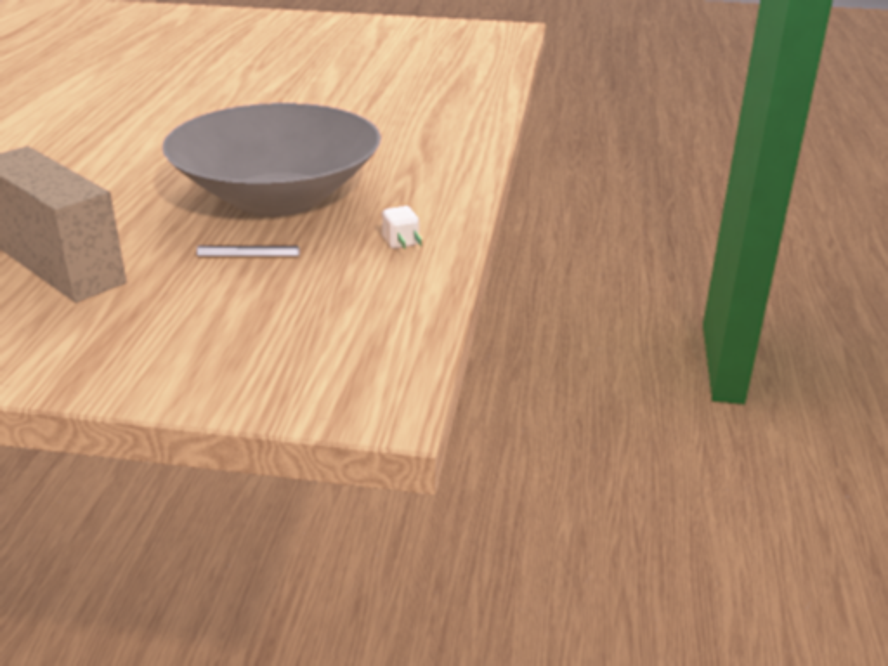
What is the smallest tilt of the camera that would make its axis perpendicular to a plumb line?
32°

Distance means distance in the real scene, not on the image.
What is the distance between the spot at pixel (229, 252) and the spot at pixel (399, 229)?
4.9 in

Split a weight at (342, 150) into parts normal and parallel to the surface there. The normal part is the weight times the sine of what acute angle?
46°

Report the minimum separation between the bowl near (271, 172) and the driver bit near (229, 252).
1.5 in

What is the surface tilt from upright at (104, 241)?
0°

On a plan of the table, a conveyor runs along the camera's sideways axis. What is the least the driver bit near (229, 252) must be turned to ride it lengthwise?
1°

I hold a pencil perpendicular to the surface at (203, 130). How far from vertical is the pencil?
51°

